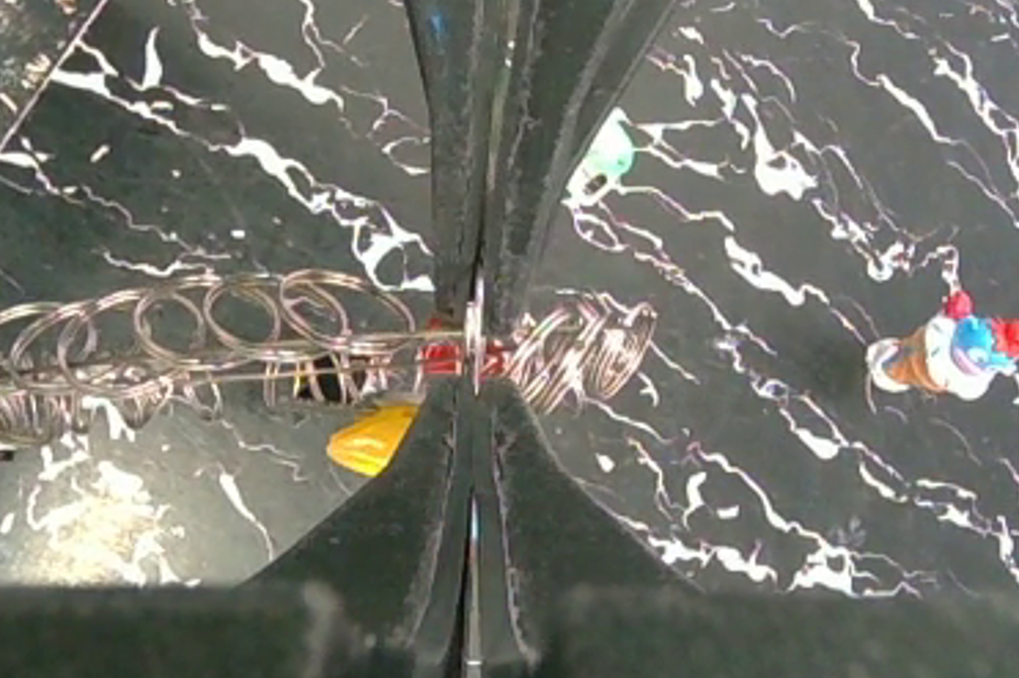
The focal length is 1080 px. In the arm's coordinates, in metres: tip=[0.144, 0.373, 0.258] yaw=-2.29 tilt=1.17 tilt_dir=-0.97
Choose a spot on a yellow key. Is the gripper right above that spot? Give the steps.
Yellow key: pixel (372, 437)
Spot straight below the gripper: (114, 471)
Error right in the image ~ 0.085 m
Error up in the image ~ 0.013 m
Image right, in the arm's axes = (cos(yaw), sin(yaw)) = (cos(-2.29), sin(-2.29)) = (-0.659, -0.752)
Image up, in the arm's axes = (-sin(yaw), cos(yaw)) = (0.752, -0.659)
Move = error right * image right + error up * image up = 0.085 * (-0.659, -0.752) + 0.013 * (0.752, -0.659) = (-0.046, -0.072) m
New position = tip + move = (0.144, 0.373) + (-0.046, -0.072) = (0.098, 0.301) m
Distance to move = sqrt((-0.046)**2 + (-0.072)**2) = 0.085 m
Lined up (within 0.02 m)? 0.085 >= 0.02, so no
